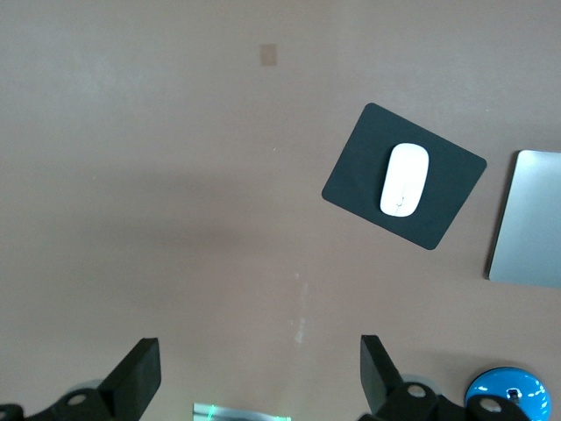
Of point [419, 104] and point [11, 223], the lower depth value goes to point [419, 104].
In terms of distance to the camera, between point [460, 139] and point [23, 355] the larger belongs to point [23, 355].
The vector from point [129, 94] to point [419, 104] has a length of 44.7 cm.
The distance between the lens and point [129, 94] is 53.1 cm.
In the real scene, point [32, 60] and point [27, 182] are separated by 19.9 cm, point to point.
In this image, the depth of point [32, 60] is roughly 53.0 cm.
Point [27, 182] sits 57.9 cm from the camera.
